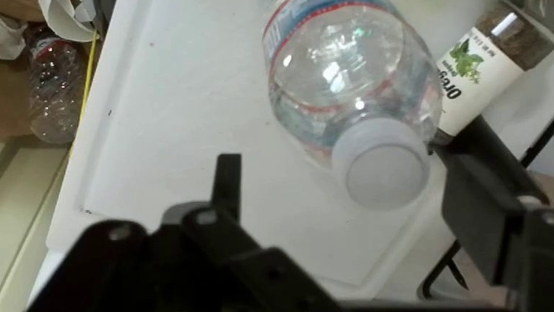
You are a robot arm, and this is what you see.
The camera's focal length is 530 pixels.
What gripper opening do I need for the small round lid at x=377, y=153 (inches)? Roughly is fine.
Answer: The real width of the small round lid at x=377, y=153 is roughly 1 in.
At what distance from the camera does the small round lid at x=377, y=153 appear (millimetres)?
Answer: Looking through the camera, the small round lid at x=377, y=153 is about 154 mm away.
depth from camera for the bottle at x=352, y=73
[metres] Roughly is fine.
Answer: The estimated depth of the bottle at x=352, y=73 from the camera is 0.18 m.
